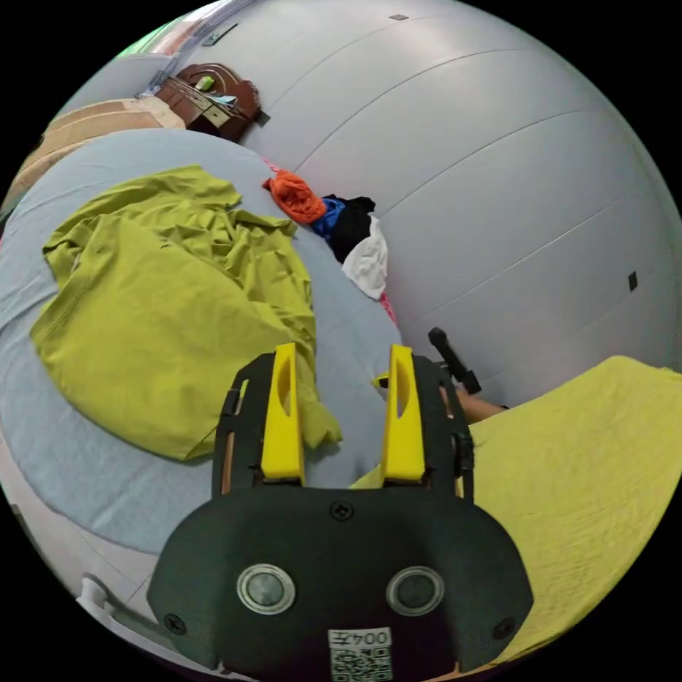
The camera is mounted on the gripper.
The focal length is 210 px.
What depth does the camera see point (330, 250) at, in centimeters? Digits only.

78.9

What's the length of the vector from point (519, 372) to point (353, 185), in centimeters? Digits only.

161.0

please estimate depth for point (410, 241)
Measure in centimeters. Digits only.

102.9

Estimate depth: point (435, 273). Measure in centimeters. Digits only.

105.9

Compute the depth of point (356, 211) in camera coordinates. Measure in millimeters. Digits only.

800

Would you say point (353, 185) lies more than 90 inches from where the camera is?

No.

